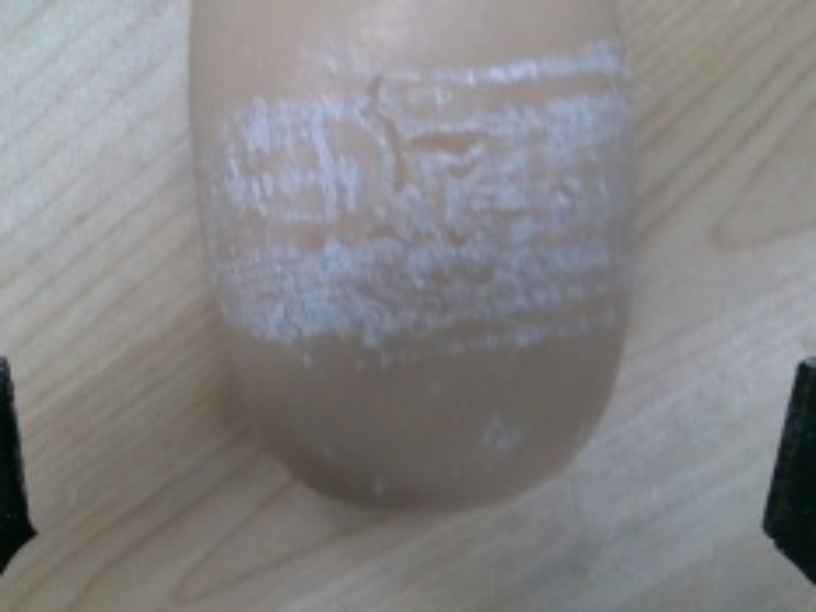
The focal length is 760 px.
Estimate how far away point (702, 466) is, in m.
0.126
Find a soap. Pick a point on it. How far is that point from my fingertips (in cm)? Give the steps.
Where the fingertips would meet: pixel (383, 388), depth ≈ 11.2 cm
Soap: pixel (415, 103), depth ≈ 8.7 cm
Ahead = object depth − fingertip depth = 8.7 − 11.2 = -2.5 cm
Right of the fingertips ≈ 0.1 cm
Down from the fingertips ≈ -3.3 cm
Distance = √(ahead² + right² + down²) = √((-2.5)² + 0.1² + (-3.3)²) = 4.1 cm
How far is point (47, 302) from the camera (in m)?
0.124
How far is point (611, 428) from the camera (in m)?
0.125
